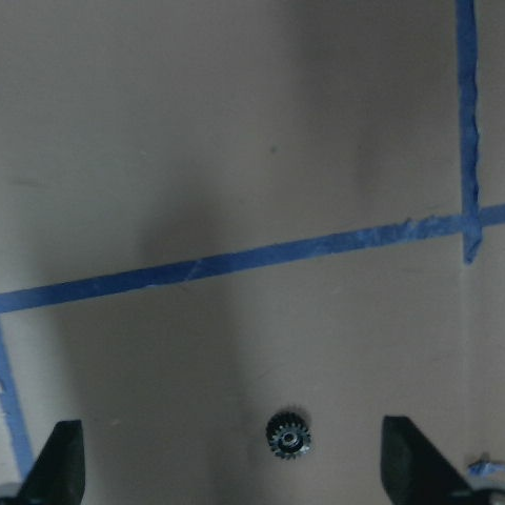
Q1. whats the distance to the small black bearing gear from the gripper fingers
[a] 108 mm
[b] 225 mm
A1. [a]

